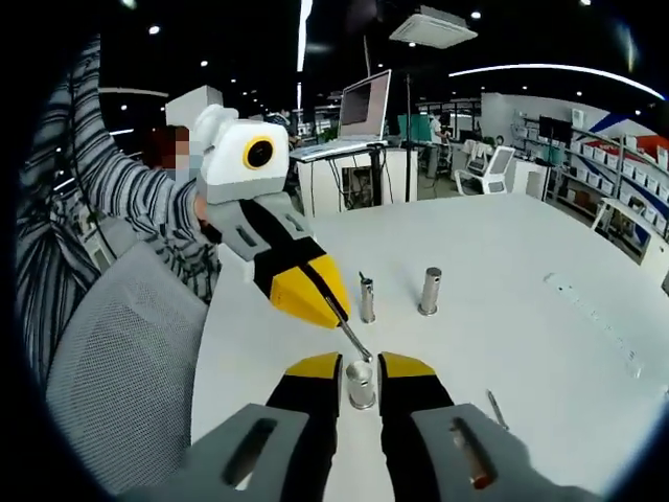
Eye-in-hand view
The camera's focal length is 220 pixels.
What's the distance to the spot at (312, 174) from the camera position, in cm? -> Roughly 194.6 centimeters
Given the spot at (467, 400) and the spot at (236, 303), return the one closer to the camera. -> The spot at (467, 400)
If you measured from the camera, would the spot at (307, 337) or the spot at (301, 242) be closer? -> The spot at (301, 242)
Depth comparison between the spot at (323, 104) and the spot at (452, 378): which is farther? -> The spot at (323, 104)
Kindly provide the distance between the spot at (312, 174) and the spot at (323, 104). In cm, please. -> Roughly 367.9 centimeters
